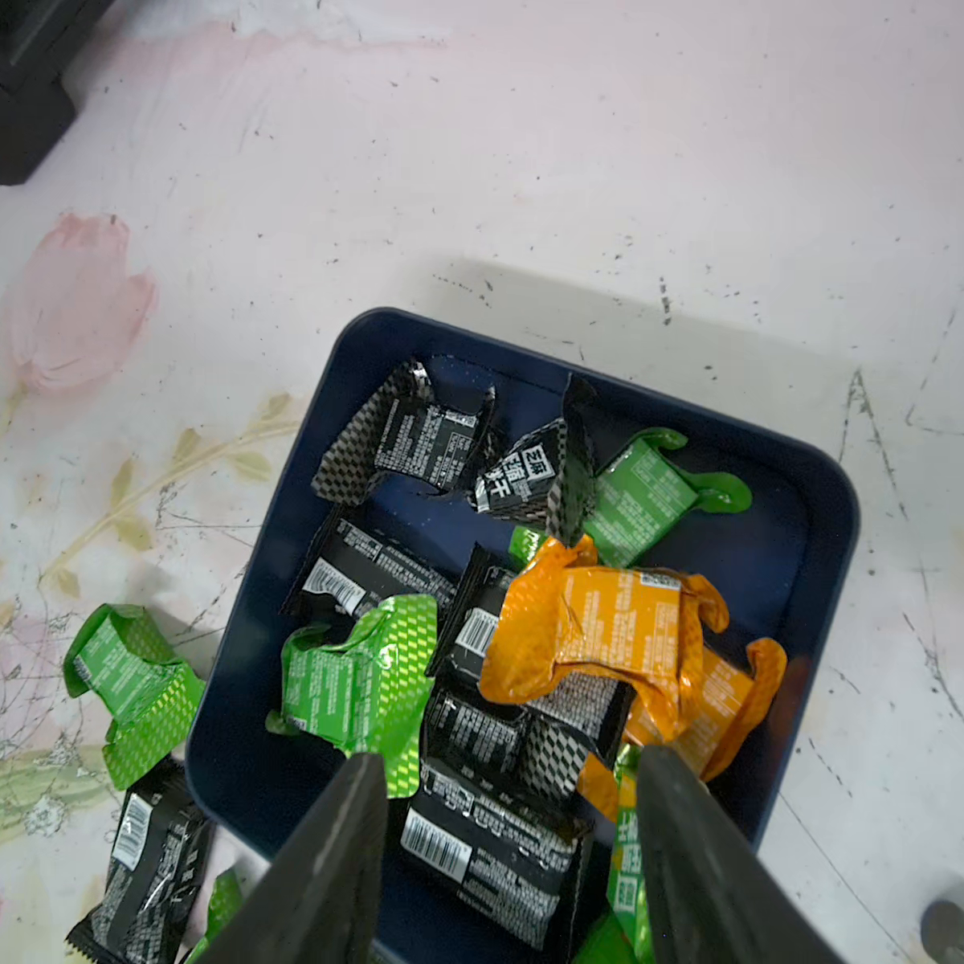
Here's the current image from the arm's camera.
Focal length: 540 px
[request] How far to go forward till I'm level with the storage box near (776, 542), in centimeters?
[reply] Estimated 11.3cm.
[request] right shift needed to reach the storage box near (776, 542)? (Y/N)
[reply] Y
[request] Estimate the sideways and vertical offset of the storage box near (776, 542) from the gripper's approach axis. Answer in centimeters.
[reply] Shift 10.3cm right and 2.7cm down.
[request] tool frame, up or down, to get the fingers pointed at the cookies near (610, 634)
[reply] It's down in the gripper's frame.
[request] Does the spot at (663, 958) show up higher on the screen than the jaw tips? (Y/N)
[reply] N.
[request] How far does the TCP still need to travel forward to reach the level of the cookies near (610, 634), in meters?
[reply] It's 0.077m.
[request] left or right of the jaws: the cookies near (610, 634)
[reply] I'd say right.
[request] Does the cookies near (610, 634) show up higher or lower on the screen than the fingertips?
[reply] The cookies near (610, 634) is higher in the photo.
